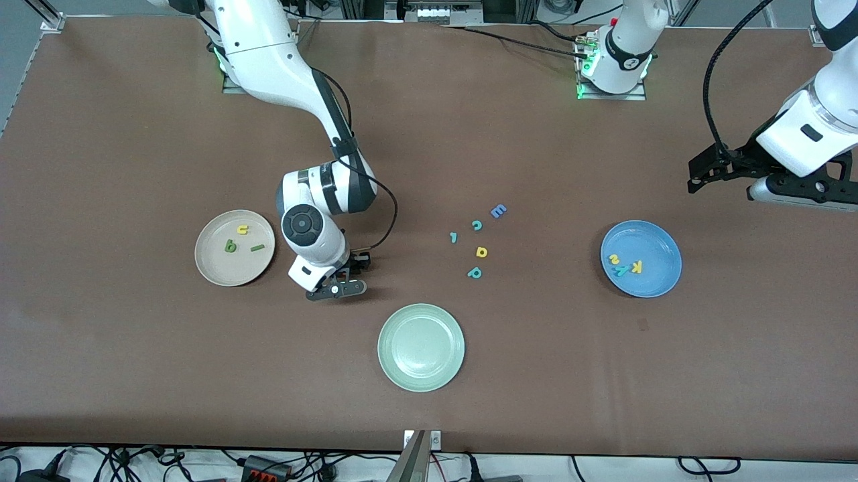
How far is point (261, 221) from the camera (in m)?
1.120
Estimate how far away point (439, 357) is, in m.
1.017
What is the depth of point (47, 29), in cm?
133.9
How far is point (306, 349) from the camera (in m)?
1.030
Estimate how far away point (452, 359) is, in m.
1.014
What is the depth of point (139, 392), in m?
0.997
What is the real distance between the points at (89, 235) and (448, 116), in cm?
99.2
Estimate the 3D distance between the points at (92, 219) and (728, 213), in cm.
166.1
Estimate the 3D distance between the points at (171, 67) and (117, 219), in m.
0.485
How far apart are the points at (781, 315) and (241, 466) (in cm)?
129.4
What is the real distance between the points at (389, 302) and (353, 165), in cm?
40.8
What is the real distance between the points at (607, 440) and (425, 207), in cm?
69.0
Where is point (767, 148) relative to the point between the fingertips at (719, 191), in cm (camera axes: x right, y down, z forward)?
-7.3, -2.6, -18.9
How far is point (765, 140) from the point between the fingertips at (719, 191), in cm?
21.1
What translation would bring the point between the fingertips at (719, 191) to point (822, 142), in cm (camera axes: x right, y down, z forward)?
-3.2, -2.8, -21.1
